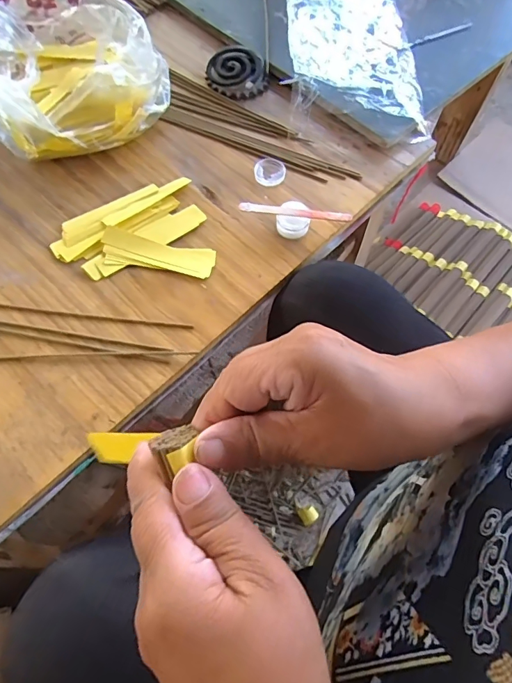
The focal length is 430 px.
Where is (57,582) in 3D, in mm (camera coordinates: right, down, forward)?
(-146, 177, 337)

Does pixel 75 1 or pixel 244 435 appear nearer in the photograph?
pixel 244 435

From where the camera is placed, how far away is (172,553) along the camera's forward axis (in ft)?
0.526

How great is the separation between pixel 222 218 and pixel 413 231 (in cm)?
62.2

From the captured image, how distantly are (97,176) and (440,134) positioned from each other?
89.6cm

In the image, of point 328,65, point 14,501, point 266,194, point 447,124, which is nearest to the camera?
point 14,501

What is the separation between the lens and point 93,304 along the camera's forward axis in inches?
17.35

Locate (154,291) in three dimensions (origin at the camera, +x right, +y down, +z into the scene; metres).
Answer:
(-0.105, -0.054, 0.450)

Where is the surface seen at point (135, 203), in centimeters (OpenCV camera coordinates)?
(-13.7, -15.8, 48.7)

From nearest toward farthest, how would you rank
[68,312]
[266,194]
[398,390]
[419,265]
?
[398,390], [68,312], [266,194], [419,265]

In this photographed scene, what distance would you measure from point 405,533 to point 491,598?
2.58 inches

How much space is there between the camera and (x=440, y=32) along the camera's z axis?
0.602m

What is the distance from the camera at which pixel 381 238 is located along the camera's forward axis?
964 mm

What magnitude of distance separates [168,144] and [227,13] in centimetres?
29.1

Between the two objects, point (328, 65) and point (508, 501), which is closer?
point (508, 501)

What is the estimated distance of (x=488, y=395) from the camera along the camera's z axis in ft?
0.682

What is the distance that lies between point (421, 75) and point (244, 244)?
35.4cm

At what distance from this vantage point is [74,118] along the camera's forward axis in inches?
18.95

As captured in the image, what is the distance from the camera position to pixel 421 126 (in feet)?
1.726

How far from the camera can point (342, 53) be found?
0.554m

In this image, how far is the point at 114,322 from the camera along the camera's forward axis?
17.06 inches

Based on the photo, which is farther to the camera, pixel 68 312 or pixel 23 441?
pixel 68 312

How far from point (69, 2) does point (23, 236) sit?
0.330 metres
